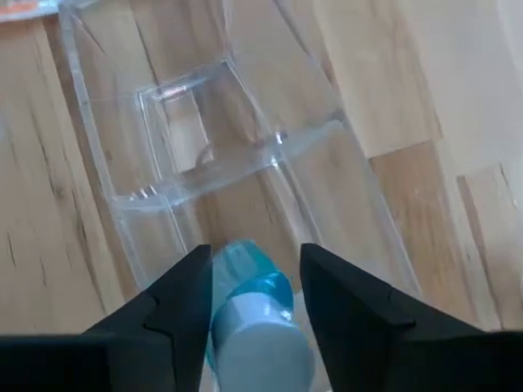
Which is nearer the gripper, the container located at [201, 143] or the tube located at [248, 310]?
Should be the tube.
